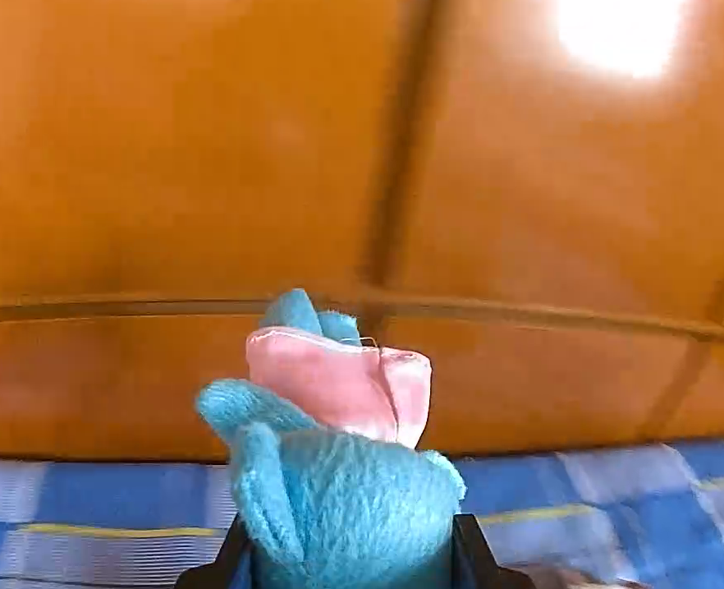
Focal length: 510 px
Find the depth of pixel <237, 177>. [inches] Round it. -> Approx. 12in.
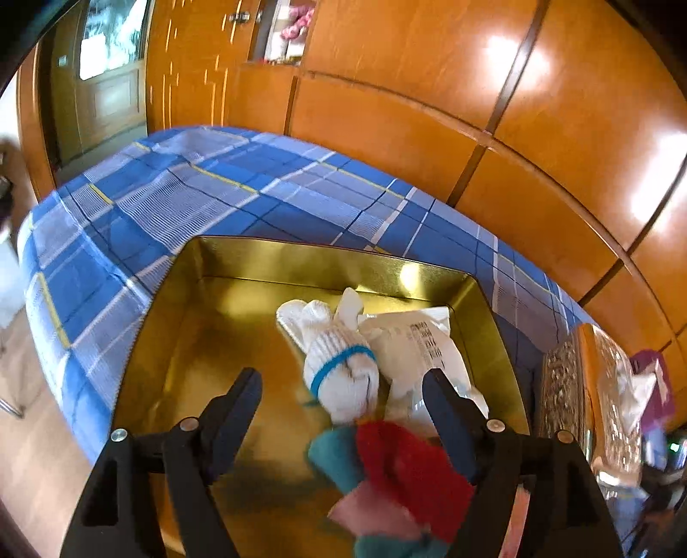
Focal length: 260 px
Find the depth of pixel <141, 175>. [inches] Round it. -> Approx. 12in.
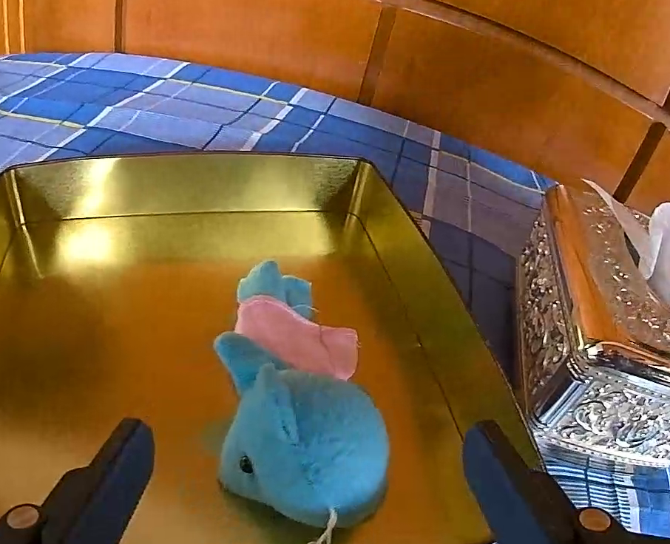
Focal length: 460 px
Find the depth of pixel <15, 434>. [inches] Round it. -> Approx. 7in.
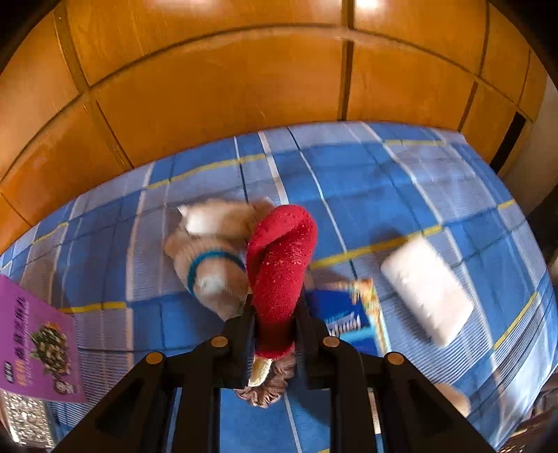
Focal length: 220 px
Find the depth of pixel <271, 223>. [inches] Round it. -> Approx. 4in.
